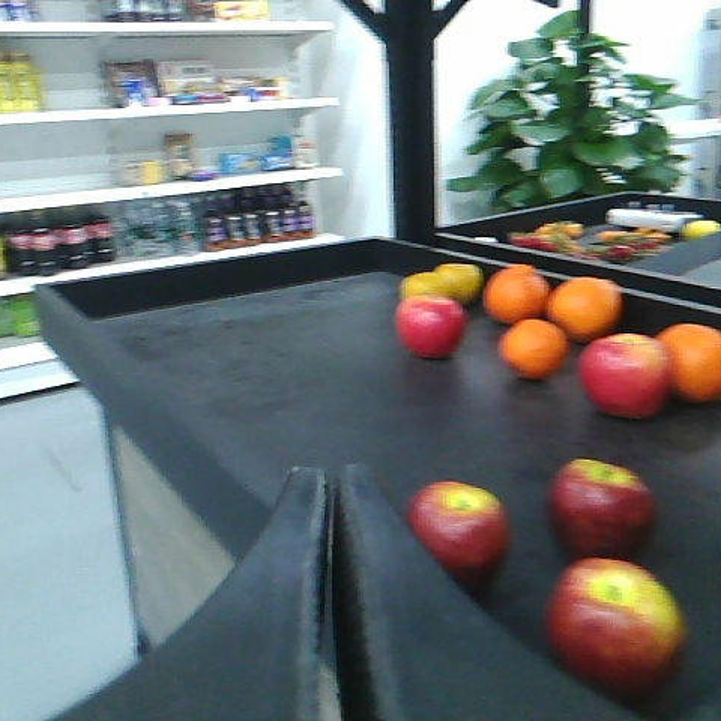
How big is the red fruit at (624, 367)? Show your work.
True size ≈ 9.3 cm
Endpoints: (624, 334), (624, 416)
Size in the image = 416 - 334 = 82 px
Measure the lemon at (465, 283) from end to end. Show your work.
True size ≈ 7.0 cm
Endpoints: (452, 263), (475, 297)
Size in the image = √((475 - 452)² + (297 - 263)²) = 41 px
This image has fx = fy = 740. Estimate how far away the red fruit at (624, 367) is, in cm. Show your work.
Depth = focal length · true size / size in the image = 740 · 9.3 / 82 = 83.9 cm
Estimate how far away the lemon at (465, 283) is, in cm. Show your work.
Depth = focal length · true size / size in the image = 740 · 7.0 / 41 = 126.3 cm
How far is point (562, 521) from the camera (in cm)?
56.8
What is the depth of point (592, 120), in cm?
275.0
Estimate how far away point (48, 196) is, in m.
2.79
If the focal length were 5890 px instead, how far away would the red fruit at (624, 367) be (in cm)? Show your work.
Depth = focal length · true size / size in the image = 5890 · 9.3 / 82 = 668.0 cm
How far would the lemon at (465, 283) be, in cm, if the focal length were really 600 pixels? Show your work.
Depth = focal length · true size / size in the image = 600 · 7.0 / 41 = 102.4 cm
